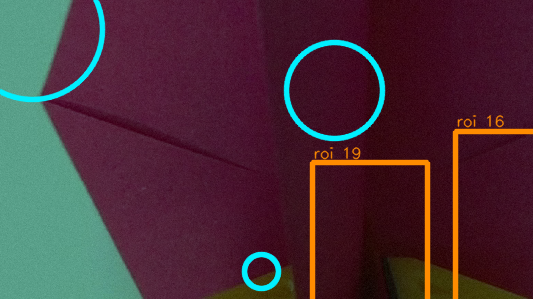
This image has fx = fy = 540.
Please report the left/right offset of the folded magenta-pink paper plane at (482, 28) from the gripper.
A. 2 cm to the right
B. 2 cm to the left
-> A.
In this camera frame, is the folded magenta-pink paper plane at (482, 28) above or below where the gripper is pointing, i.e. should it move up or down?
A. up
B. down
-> A.
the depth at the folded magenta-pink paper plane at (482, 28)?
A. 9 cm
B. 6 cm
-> A.
